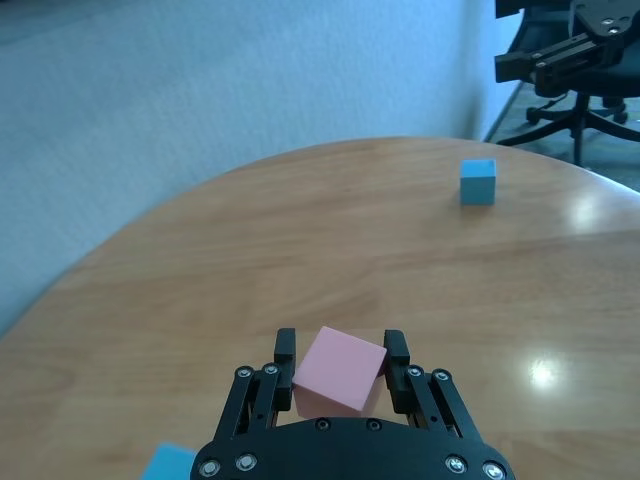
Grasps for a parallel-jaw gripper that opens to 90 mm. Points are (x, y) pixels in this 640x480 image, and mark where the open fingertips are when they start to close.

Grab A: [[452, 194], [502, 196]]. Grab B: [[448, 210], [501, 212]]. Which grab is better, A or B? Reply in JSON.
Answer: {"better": "A", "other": "misses"}

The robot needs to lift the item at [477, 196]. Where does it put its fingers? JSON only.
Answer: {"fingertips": [[448, 190], [507, 188]]}

